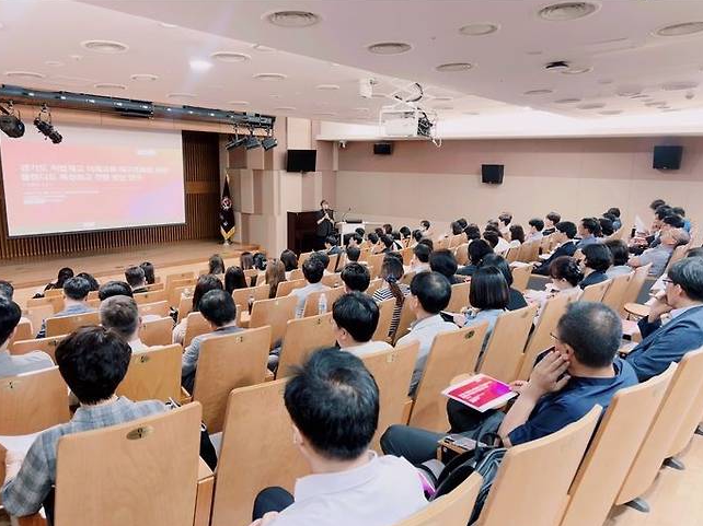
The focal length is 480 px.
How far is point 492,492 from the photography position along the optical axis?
3.96 feet

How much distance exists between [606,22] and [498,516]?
125 inches

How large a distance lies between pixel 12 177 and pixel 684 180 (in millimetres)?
13785

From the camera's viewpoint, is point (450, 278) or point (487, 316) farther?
point (450, 278)

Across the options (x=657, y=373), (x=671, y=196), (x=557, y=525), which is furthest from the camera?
(x=671, y=196)

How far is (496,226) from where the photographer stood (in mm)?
8459

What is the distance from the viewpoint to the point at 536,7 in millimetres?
2868

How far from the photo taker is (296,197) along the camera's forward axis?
13.9 m

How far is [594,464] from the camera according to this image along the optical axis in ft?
5.40

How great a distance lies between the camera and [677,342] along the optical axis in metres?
2.46

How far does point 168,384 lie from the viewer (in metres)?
2.57

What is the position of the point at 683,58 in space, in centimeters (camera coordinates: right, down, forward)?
(288, -178, 420)

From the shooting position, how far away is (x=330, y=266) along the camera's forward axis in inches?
312

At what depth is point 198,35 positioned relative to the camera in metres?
4.27

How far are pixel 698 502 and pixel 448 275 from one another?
2479 mm

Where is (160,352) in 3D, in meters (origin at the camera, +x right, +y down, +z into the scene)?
(-0.97, 0.45, 2.43)

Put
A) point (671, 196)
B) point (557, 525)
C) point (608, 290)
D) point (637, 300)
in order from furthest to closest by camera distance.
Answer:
point (671, 196) → point (637, 300) → point (608, 290) → point (557, 525)

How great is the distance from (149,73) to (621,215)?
9.99m

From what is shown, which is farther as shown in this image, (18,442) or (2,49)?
(2,49)

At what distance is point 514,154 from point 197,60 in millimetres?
9041

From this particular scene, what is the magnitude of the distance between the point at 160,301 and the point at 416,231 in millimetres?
6363

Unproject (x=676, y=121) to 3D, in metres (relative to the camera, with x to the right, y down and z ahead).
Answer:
(6.36, -2.77, 9.47)

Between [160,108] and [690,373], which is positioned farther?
[160,108]
